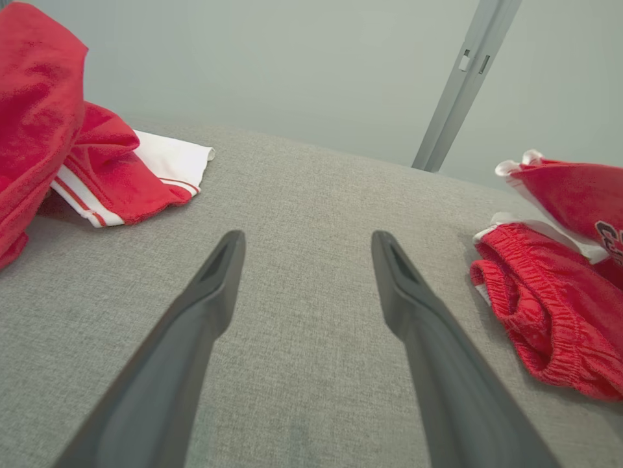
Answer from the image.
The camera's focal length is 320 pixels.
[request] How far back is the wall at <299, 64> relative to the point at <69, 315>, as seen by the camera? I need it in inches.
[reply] 18.4 in
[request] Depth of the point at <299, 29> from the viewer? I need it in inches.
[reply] 23.9 in
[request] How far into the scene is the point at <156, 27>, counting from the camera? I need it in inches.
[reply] 25.1 in
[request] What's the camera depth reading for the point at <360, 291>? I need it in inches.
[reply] 9.1 in
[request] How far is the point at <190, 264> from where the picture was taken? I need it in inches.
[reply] 8.7 in
